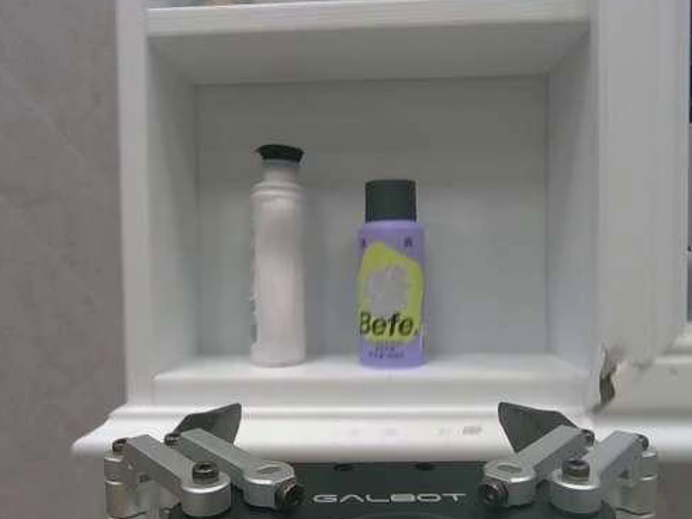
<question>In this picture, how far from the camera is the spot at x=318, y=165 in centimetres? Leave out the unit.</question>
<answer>42.5</answer>
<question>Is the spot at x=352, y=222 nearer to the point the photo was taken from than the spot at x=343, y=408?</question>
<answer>no</answer>
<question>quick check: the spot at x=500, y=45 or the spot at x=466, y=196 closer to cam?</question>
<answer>spot at x=500, y=45</answer>
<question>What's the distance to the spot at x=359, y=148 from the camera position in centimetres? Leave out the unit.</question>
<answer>42.4</answer>
